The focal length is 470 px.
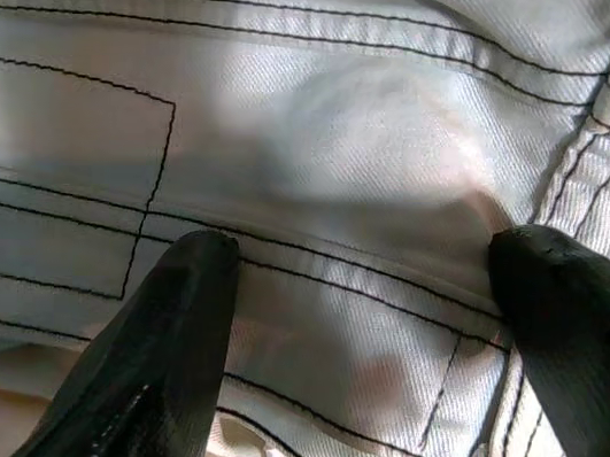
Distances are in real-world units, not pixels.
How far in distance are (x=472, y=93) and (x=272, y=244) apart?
55 mm

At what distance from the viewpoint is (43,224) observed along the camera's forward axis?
10.6 centimetres

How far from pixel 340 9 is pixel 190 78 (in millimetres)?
37

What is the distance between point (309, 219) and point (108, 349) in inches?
1.98

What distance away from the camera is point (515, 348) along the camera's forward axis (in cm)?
9.0

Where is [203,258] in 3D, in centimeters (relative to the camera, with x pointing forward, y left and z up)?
(8.5, 1.8, -0.5)

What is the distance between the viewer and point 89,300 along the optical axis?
0.337 ft

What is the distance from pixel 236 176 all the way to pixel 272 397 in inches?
1.94

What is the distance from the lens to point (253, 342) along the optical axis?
103 mm

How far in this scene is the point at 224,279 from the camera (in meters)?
0.087

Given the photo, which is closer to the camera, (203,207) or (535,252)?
(535,252)

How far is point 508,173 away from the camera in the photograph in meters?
0.098

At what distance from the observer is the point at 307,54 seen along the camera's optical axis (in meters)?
0.103

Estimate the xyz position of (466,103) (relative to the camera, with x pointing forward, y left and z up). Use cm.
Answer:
(9.9, -3.5, 2.7)

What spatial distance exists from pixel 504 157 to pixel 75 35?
0.334ft

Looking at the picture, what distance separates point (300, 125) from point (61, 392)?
0.217 ft

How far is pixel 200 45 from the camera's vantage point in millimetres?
105

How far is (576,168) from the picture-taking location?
9.1cm

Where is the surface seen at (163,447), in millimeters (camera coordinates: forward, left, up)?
(64, 19, -30)

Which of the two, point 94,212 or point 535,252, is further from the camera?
point 94,212
